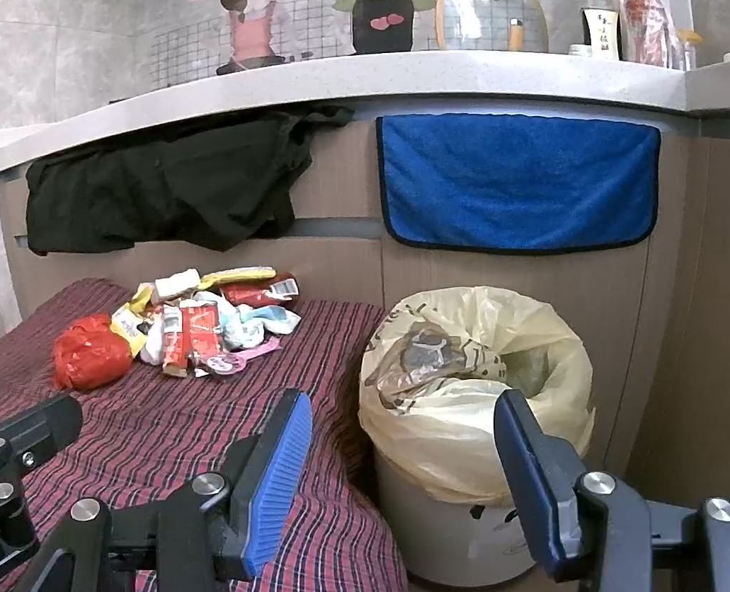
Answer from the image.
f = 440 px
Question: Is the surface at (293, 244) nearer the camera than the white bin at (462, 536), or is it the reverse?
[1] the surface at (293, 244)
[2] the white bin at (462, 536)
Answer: 2

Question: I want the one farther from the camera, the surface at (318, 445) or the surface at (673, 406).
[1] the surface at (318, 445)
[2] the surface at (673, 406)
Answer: 2

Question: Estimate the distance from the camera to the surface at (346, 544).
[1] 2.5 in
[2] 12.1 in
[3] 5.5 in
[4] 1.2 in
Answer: 2

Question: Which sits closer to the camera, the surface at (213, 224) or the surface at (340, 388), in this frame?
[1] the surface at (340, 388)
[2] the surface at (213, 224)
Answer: 1

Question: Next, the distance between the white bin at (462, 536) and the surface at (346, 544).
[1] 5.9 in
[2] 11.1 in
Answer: 1

